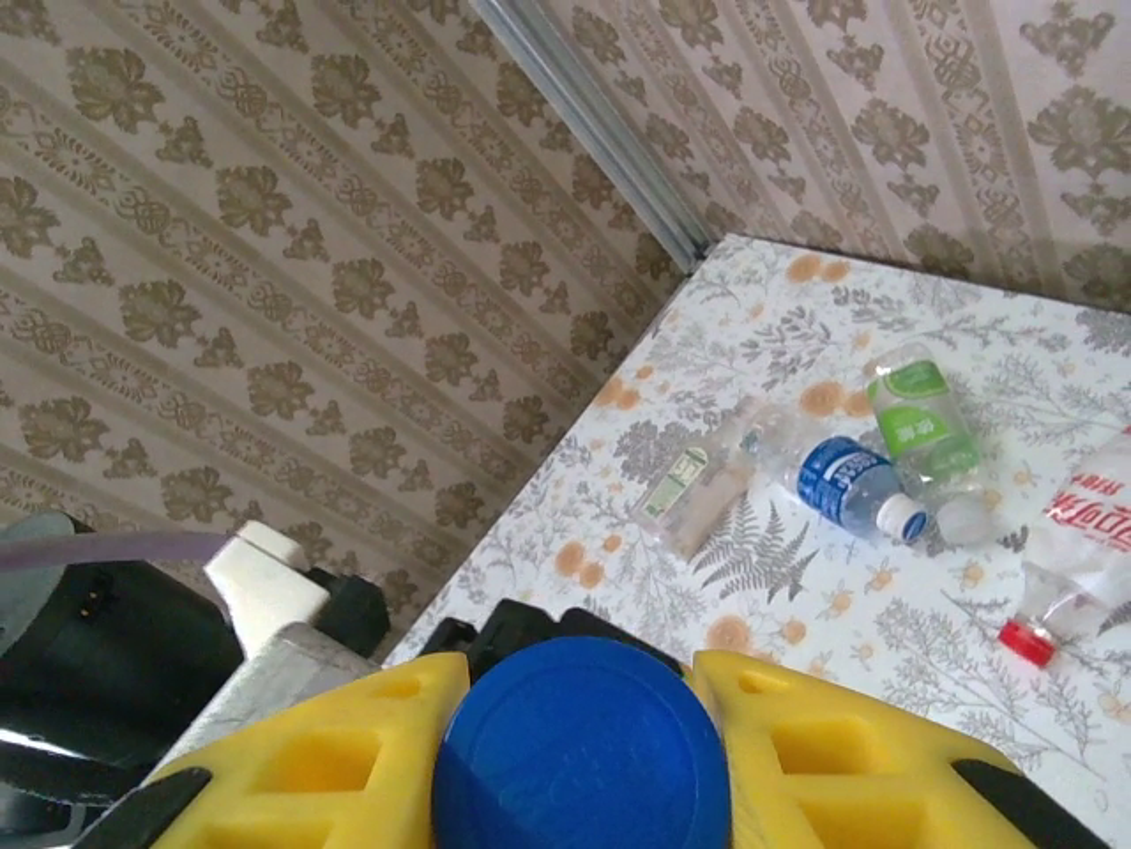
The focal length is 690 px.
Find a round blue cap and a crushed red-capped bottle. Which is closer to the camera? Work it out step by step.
Round blue cap: at (578, 743), depth ≈ 6.9 cm
Crushed red-capped bottle: at (1078, 552), depth ≈ 41.6 cm
Depths: 6.9 < 41.6
Closer: round blue cap
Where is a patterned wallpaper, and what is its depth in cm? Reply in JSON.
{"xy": [324, 278], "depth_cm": 72.3}
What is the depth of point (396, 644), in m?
0.913
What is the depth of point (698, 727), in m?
0.070
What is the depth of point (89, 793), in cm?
21.7
